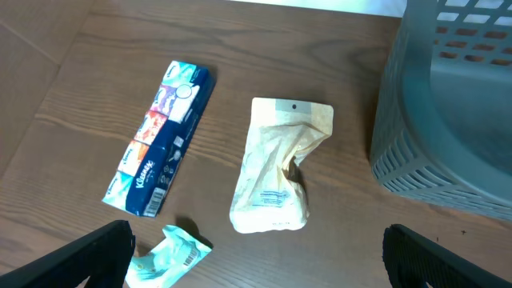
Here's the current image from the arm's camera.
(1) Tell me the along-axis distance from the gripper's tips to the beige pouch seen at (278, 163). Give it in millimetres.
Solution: 265 mm
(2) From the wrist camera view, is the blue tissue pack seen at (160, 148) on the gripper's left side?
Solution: yes
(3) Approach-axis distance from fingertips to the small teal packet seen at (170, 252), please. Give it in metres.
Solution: 0.204 m
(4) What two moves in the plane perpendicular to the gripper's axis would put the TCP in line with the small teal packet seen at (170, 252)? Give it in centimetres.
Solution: left 12.9 cm; down 24.1 cm
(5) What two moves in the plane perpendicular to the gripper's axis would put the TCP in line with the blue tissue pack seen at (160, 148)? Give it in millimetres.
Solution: left 154 mm; down 114 mm
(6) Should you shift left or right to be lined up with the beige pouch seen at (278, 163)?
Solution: right
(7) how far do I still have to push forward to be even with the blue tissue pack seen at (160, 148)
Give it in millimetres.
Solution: 296 mm
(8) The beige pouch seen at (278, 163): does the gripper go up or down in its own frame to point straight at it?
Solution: down
